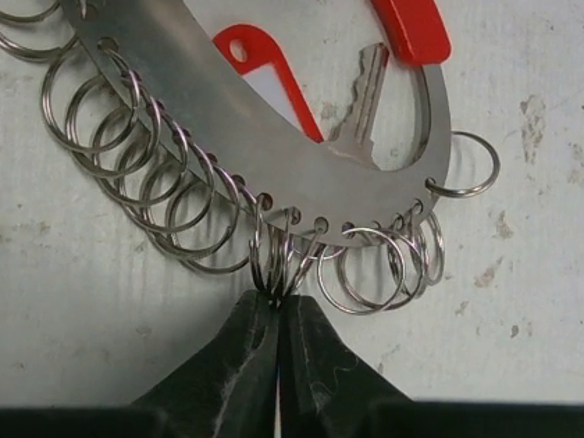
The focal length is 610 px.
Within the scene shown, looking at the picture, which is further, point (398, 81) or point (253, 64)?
point (398, 81)

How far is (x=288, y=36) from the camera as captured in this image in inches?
6.26

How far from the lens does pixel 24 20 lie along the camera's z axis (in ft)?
0.427

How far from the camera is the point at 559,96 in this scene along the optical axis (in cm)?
20.0

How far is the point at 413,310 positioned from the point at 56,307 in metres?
0.096

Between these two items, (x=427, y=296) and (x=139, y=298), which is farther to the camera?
(x=427, y=296)

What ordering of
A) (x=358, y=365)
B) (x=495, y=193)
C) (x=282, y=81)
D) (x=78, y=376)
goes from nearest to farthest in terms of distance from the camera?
(x=358, y=365), (x=78, y=376), (x=282, y=81), (x=495, y=193)

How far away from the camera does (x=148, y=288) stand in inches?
5.53

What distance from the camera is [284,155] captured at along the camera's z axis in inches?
6.01

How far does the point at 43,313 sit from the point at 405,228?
96 millimetres

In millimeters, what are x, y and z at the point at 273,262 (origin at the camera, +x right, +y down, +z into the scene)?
(-5, 11, 152)

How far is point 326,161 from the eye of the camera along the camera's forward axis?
15.8 centimetres

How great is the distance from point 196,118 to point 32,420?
0.115m

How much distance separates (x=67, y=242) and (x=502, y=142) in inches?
5.17

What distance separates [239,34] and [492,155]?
0.285 feet

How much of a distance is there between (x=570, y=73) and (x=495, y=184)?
0.169 ft

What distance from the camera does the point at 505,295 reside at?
18.7 centimetres

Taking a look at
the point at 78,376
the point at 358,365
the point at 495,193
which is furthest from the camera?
the point at 495,193

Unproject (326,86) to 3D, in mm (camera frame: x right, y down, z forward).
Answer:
(9, -35, 163)

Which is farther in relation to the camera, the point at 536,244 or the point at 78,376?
the point at 536,244

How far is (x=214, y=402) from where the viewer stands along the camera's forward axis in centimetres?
8.0

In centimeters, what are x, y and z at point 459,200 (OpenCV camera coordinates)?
(5.0, -0.5, 18.1)

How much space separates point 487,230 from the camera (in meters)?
0.185
